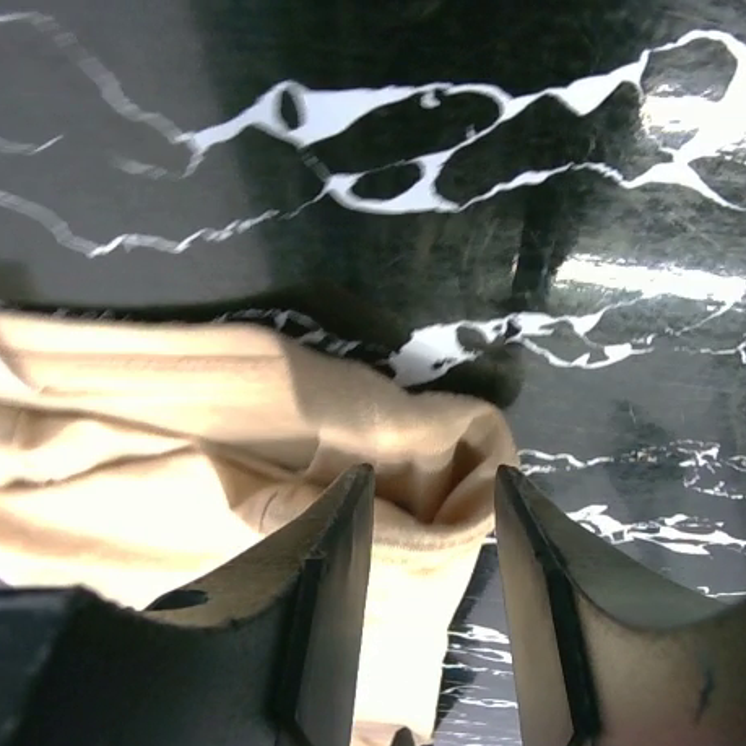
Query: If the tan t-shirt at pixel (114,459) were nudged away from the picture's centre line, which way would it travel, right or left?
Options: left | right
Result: left
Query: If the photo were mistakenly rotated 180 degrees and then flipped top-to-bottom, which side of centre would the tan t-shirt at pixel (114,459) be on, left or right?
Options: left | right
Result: right
